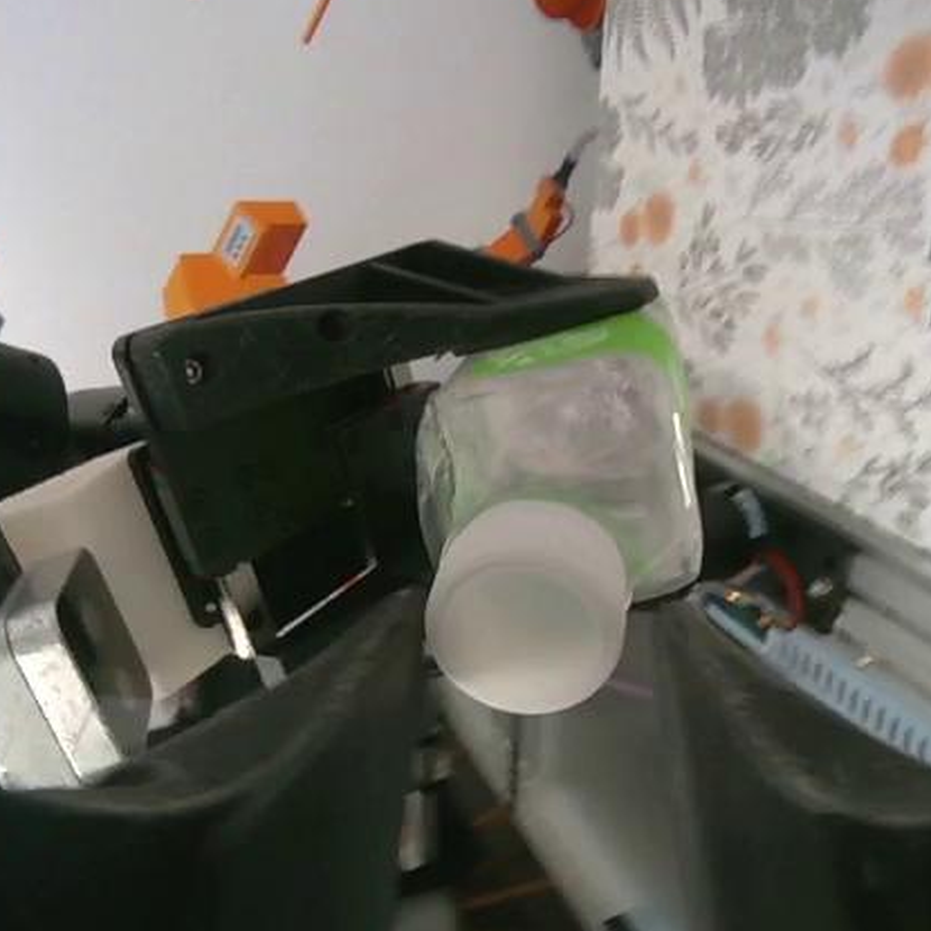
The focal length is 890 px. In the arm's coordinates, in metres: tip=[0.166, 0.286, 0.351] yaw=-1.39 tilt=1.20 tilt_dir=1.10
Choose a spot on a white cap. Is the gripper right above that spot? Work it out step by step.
White cap: pixel (523, 615)
Going straight down, the gripper lands at: (539, 612)
Gap right in the image ≈ 0.010 m
Gap up in the image ≈ 0.005 m
Image right, in the arm's axes = (cos(yaw), sin(yaw)) = (cos(-1.39), sin(-1.39)) = (0.180, -0.984)
Image up, in the arm's axes = (-sin(yaw), cos(yaw)) = (0.984, 0.180)
Move = gap right × image right + gap up × image up = 0.010 × (0.180, -0.984) + 0.005 × (0.984, 0.180) = (0.007, -0.009) m
Goal = tip + move = (0.166, 0.286) + (0.007, -0.009) = (0.173, 0.277) m
Length of the move = √(0.007² + (-0.009)²) = 0.011 m
Lined up (within 0.02 m)? 0.011 < 0.02, so yes
